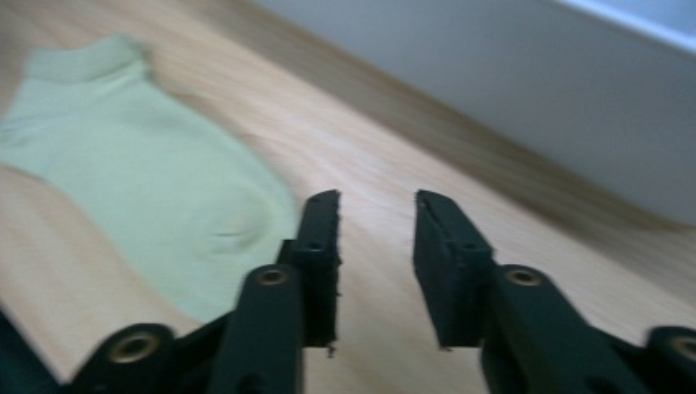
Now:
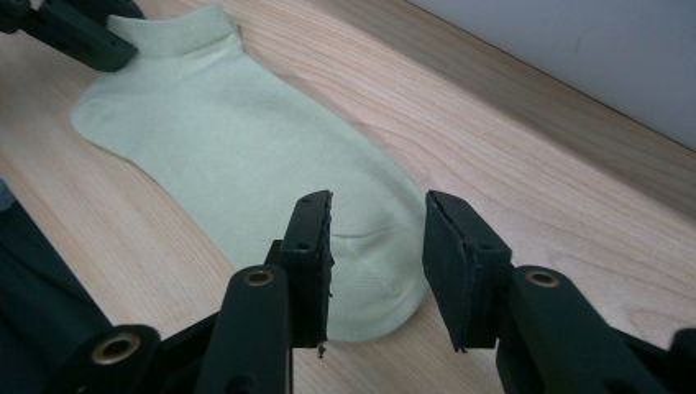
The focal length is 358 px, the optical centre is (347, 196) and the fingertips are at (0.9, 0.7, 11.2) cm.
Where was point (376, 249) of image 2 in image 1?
[253, 245]
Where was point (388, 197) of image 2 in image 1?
[265, 199]
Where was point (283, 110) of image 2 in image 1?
[179, 128]
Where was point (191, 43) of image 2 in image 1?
[99, 69]
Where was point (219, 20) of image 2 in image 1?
[124, 48]
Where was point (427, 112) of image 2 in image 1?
[308, 122]
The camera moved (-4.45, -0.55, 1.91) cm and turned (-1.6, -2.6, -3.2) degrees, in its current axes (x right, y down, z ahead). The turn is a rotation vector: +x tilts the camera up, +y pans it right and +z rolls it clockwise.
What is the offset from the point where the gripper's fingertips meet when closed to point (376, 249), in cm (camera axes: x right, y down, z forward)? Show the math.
In image 1: (253, 245)
Lens distortion: small
Without the rotation = (253, 245) rotated by (1.6, 2.6, 3.2) degrees = (268, 230)
Shift in x = 268 − 376 = -108 px
Pixels from centre = 268 − 347 = -79 px
Depth = (focal length × move right − pixels from centre × move ahead) ÷ shift = (358 × (-4.45) − (-79) × 1.91) ÷ (-108) = (-1593.1 − (-150.89)) ÷ (-108) = -1442.21 ÷ (-108) = 13.4 cm
Right of the camera = (x − centre x) × depth ÷ focal length = (376 − 347) × 13.4 ÷ 358 = 1.1 cm
Down from the camera = (y − centre y) × depth ÷ focal length = (249 − 196) × 13.4 ÷ 358 = 2.0 cm
From the fingertips = (right, down, depth) − fingertips = (1.1, 2.0, 13.4) − (0.9, 0.7, 11.2) = (0.2, 1.3, 2.2) cm
Would the fingertips close on that exact spot? no
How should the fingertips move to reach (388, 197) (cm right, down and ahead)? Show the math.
In image 1: (265, 199)
Lens distortion: small
Without the rotation = (265, 199) rotated by (1.6, 2.6, 3.2) degrees = (282, 185)
Shift in x = 282 − 388 = -106 px
Pixels from centre = 282 − 347 = -65 px
Depth = (focal length × move right − pixels from centre × move ahead) ÷ shift = (358 × (-4.45) − (-65) × 1.91) ÷ (-106) = (-1593.1 − (-124.15)) ÷ (-106) = -1468.95 ÷ (-106) = 13.9 cm
Right of the camera = (x − centre x) × depth ÷ focal length = (388 − 347) × 13.9 ÷ 358 = 1.6 cm
Down from the camera = (y − centre y) × depth ÷ focal length = (197 − 196) × 13.9 ÷ 358 = 0.0 cm
From the fingertips = (right, down, depth) − fingertips = (1.6, 0.0, 13.9) − (0.9, 0.7, 11.2) = (0.7, -0.7, 2.7) cm
Would the fingertips close on that exact spot? no
